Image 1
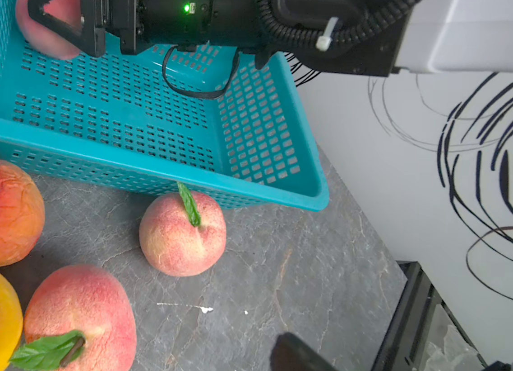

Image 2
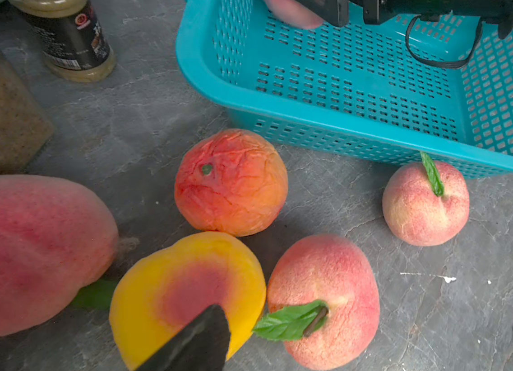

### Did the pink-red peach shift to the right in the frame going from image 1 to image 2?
yes

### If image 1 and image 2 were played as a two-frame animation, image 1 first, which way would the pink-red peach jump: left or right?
right

